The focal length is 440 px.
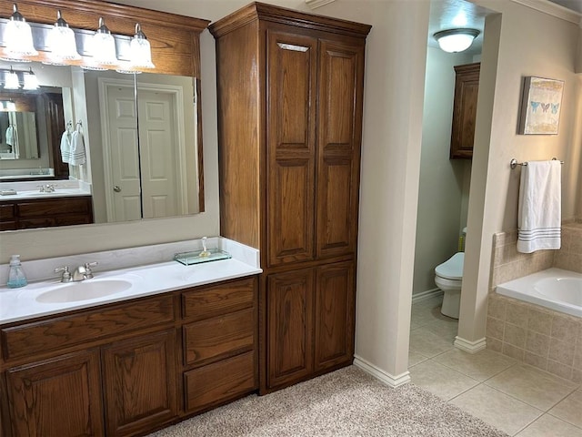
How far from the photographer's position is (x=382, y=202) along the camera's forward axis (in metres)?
2.63

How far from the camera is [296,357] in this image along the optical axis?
2.66 meters

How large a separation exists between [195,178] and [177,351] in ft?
3.27

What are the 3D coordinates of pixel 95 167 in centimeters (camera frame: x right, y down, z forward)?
(-103, -27, 233)

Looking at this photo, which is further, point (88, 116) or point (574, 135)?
point (574, 135)

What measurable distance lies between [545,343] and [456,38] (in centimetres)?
221

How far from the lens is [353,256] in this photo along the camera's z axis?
281cm

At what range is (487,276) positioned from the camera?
3.16 meters

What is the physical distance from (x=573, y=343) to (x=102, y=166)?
300cm

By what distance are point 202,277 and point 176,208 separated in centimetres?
53

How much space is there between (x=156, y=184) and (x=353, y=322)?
4.97ft

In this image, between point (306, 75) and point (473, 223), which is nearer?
point (306, 75)

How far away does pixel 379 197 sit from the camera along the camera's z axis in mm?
2645

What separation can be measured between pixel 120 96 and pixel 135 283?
99 cm

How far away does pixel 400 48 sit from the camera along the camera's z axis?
2416mm

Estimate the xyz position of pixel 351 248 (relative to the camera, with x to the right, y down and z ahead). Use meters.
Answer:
(0.38, 0.19, 2.79)

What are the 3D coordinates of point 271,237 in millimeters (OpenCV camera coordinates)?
(-109, 104, 2455)

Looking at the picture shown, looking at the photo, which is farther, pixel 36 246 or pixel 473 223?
pixel 473 223

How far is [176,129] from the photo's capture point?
8.27 ft

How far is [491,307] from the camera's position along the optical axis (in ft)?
10.4

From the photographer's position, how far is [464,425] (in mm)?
2303
